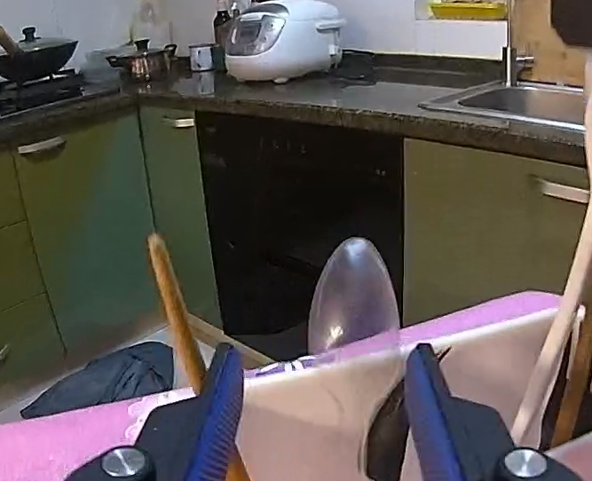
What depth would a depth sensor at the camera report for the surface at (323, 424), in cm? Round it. 18 cm.
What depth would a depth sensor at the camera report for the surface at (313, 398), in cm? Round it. 18 cm.
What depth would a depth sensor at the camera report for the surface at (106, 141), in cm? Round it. 146 cm.
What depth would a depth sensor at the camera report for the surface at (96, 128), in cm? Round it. 142 cm.
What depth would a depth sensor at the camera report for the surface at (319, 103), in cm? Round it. 107 cm.
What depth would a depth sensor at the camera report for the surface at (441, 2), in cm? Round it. 138 cm.
